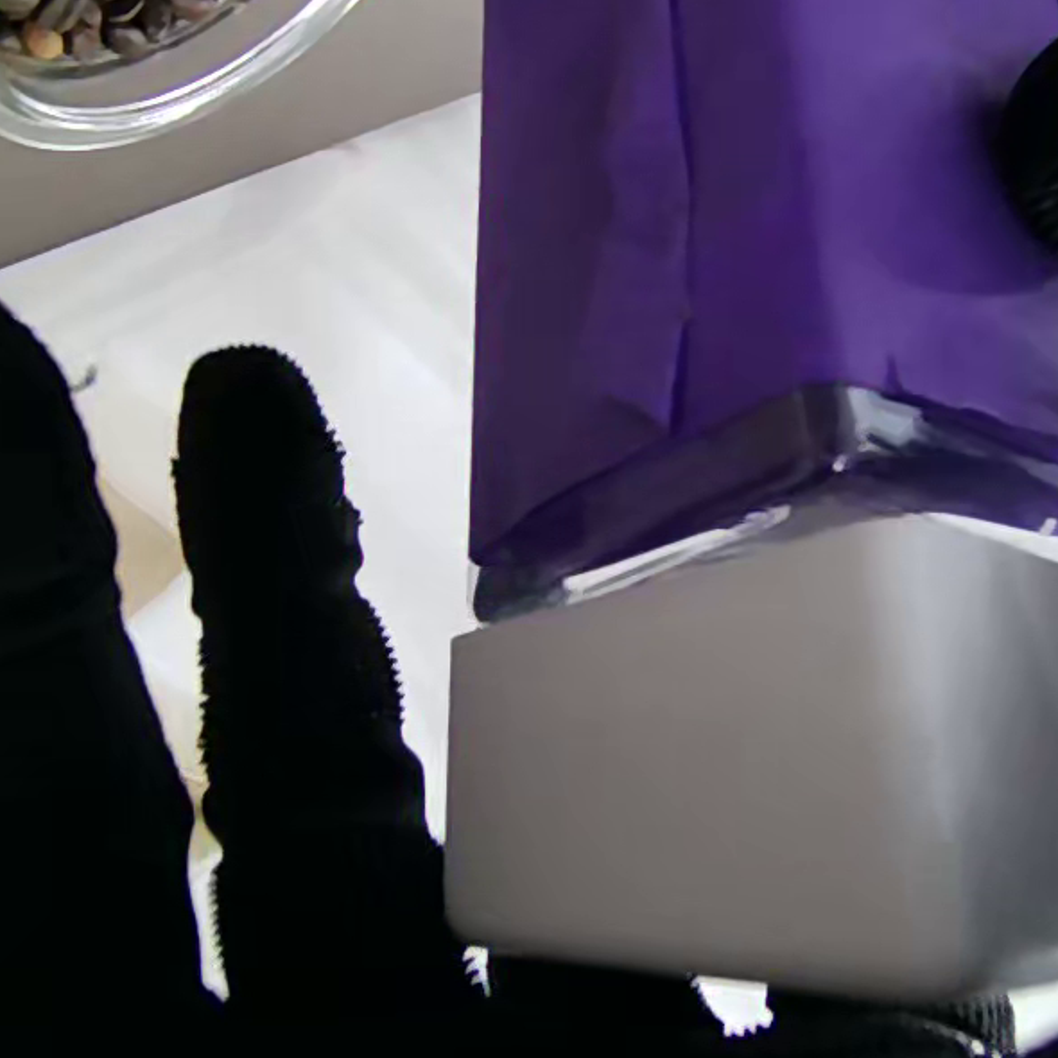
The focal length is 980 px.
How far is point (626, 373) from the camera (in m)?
0.091
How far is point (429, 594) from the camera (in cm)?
52.2
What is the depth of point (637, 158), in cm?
9.5
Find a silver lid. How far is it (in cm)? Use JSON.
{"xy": [859, 752], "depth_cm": 6.5}
